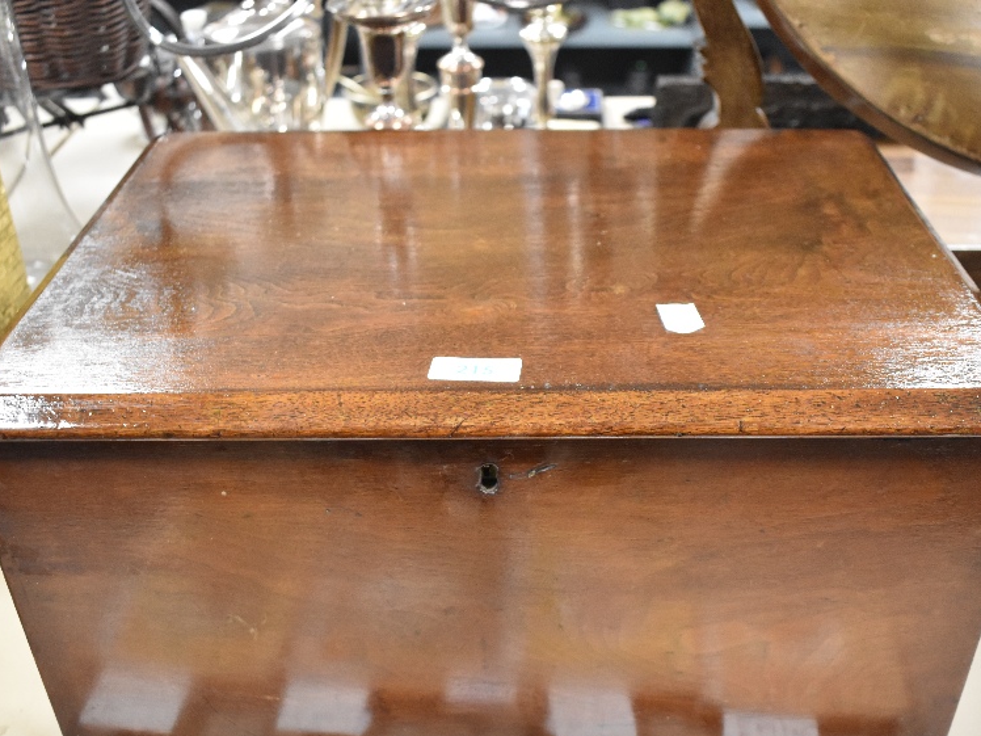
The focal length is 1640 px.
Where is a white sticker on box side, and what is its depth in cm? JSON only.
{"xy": [476, 369], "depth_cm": 66.9}
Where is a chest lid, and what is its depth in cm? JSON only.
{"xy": [502, 281], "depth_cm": 73.4}
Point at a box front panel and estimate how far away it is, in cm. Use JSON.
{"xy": [499, 596], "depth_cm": 69.8}
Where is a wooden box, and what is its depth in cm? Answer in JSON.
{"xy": [502, 509], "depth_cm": 67.4}
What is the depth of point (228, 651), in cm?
71.9
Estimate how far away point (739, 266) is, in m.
0.74
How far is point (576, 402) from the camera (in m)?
0.65
